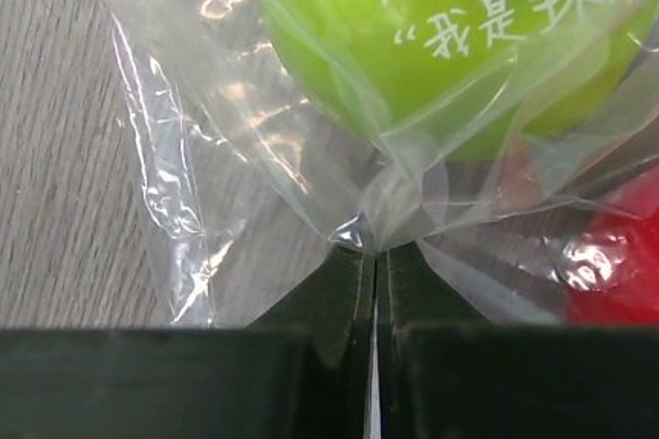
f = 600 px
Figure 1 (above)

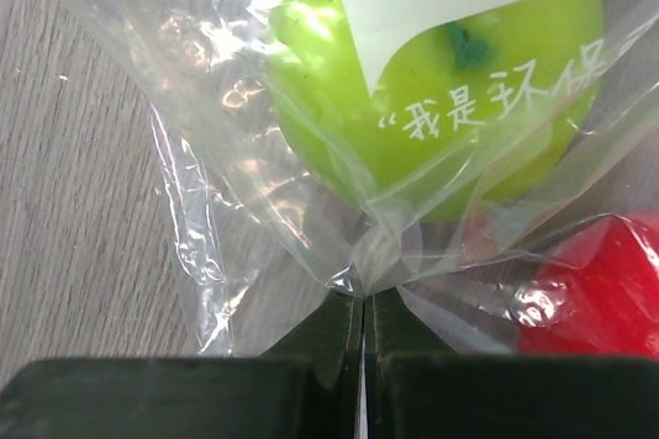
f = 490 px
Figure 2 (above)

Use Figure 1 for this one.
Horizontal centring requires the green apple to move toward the left.
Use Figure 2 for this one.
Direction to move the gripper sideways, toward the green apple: right.
